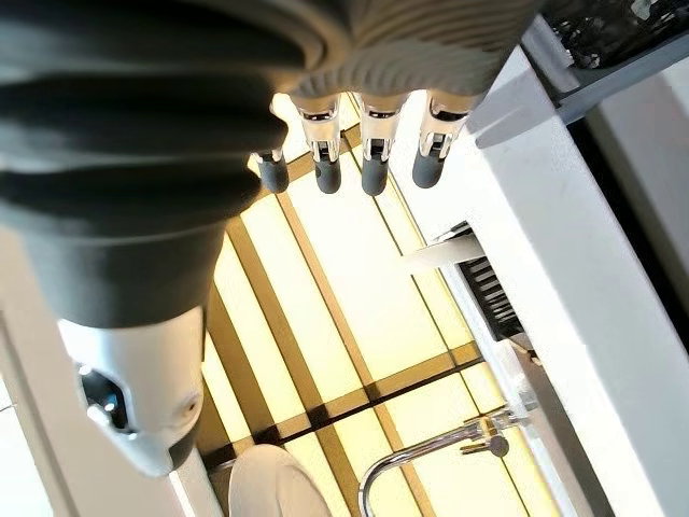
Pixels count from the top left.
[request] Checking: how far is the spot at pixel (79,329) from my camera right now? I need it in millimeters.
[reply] Maybe 67 mm.
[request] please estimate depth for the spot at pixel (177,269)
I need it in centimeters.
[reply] It's 6.3 cm away.
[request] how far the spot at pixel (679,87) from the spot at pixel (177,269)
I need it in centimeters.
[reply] Best guess: 25.4 cm.
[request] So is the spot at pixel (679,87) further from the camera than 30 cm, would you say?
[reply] No
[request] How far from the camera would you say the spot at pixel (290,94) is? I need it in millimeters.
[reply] Estimated at 92 mm.
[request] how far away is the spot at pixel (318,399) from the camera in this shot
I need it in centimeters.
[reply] 83.1 cm from the camera.
